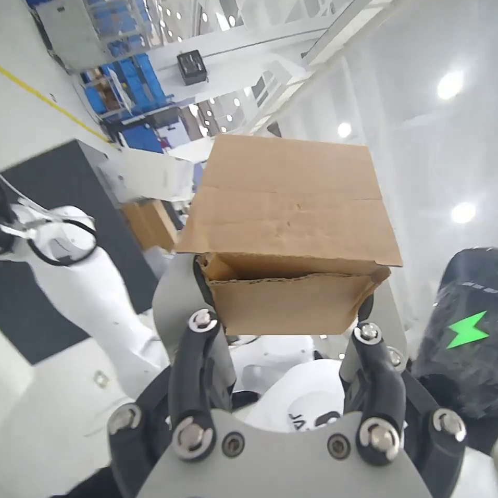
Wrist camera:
the carton real width (metres): 0.084
